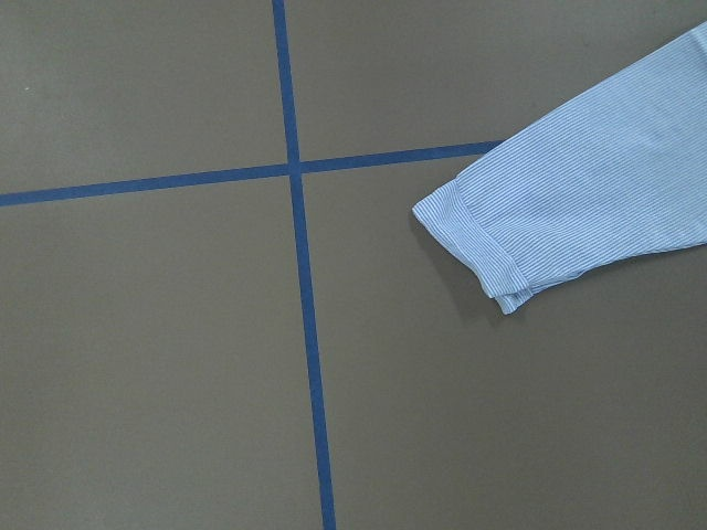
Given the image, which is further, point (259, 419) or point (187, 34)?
point (187, 34)

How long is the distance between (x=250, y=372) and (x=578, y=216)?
296 millimetres

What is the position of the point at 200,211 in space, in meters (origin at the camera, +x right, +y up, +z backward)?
(-0.126, 0.046, -0.422)

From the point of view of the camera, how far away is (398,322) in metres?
0.415

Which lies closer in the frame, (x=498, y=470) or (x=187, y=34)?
(x=498, y=470)

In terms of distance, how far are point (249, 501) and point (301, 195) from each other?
0.246m

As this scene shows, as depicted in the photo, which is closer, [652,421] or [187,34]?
[652,421]

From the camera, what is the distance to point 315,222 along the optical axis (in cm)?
42.2

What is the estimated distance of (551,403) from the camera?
40.9cm

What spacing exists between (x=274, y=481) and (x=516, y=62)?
397mm

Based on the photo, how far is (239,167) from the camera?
0.425 m

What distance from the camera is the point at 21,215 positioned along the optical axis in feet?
1.382

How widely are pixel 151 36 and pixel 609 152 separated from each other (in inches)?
15.54

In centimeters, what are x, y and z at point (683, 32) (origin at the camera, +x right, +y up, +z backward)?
(28.3, 20.2, -43.8)

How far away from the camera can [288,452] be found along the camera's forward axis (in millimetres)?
405

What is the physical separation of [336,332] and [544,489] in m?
0.204

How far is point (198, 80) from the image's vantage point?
43.2 cm

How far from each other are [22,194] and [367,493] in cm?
37.0

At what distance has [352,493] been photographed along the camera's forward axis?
1.320ft

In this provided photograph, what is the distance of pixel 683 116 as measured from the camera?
42.9 centimetres

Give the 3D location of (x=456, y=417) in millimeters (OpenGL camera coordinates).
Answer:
(81, -119, -408)
